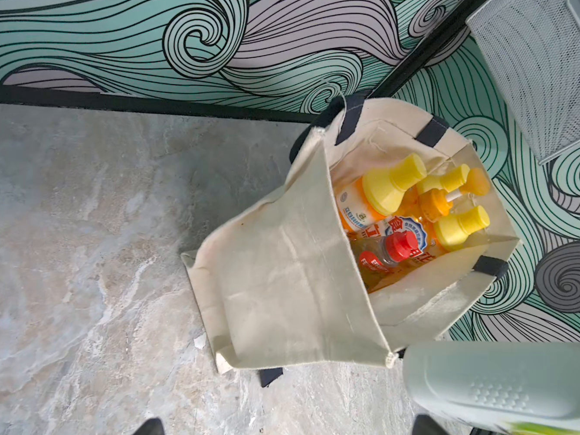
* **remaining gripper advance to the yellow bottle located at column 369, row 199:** 26 centimetres
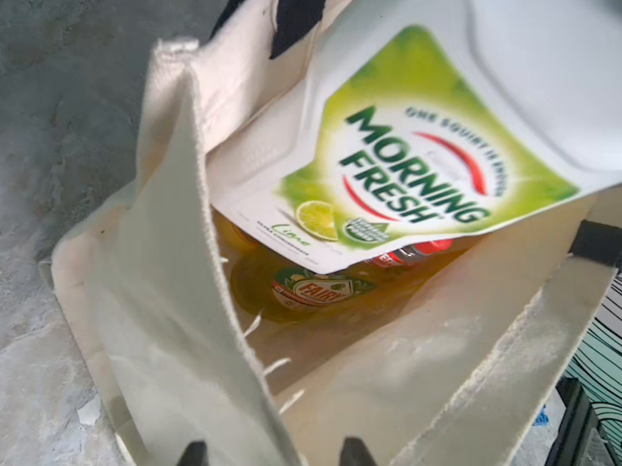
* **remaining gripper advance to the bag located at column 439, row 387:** 6 centimetres
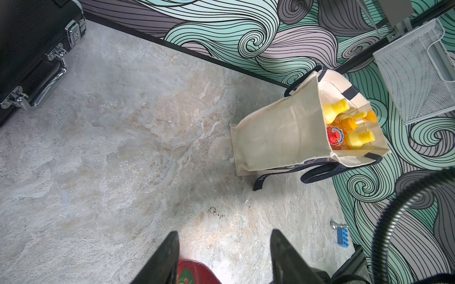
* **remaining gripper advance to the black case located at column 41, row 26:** 24 centimetres
